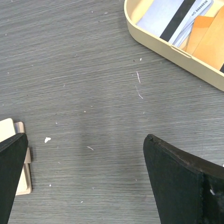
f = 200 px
end effector tip to the credit cards near column 219, row 39 distance ... 21.2 centimeters.
the tan tray near column 182, row 52 side relative to gripper (left/right) ... Right.
axial distance tip to the tan tray near column 182, row 52 ... 10.7 centimeters.
